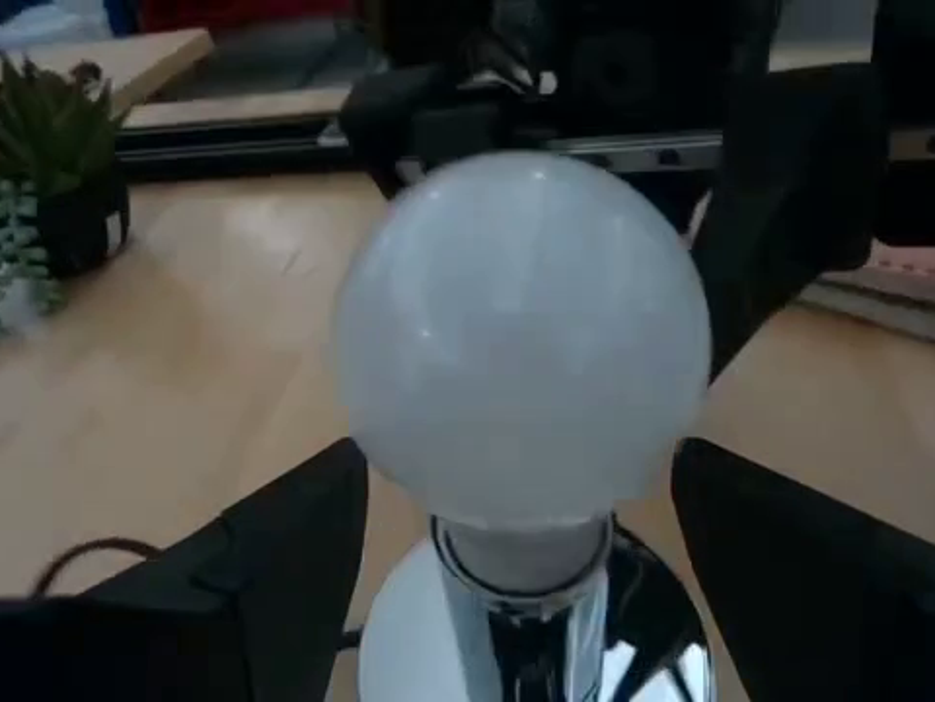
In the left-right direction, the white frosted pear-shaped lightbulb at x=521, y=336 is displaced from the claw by 0.3 cm to the left.
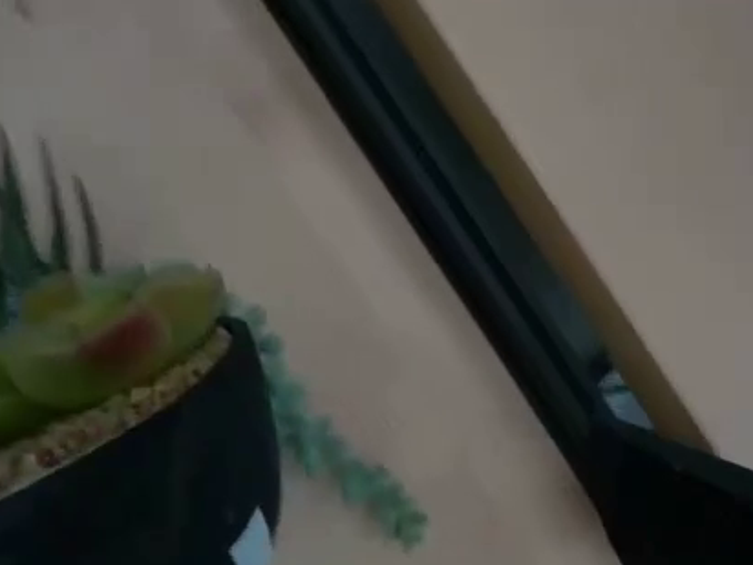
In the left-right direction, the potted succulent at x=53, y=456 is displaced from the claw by 4.9 cm to the left.
